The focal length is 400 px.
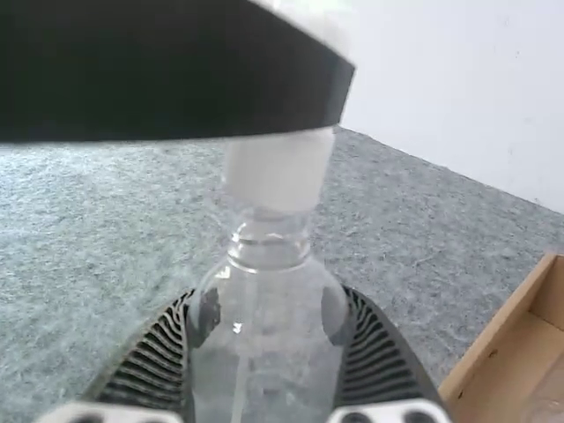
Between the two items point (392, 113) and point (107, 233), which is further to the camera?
point (392, 113)

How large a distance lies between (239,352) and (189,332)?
0.01m

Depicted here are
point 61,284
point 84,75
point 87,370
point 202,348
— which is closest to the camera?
point 84,75

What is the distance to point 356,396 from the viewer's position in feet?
0.26

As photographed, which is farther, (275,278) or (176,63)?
(275,278)

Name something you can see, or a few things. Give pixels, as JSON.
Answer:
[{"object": "clear plastic bottle", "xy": [265, 292]}]

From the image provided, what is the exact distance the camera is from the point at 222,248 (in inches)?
12.17

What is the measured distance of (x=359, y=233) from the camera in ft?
1.12

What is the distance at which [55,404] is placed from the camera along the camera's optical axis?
0.20 m

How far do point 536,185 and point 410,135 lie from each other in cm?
14.4

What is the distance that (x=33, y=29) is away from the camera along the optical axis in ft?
0.22

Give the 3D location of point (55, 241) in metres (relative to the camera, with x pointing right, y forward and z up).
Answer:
(-0.176, 0.300, -0.022)

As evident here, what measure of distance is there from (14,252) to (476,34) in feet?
1.47

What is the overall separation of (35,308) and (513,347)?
0.988 ft

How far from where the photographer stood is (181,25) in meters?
0.08

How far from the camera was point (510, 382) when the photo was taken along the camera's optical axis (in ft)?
0.77

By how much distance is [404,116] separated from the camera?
476 millimetres

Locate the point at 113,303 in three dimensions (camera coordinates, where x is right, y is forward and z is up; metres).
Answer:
(-0.114, 0.256, -0.058)
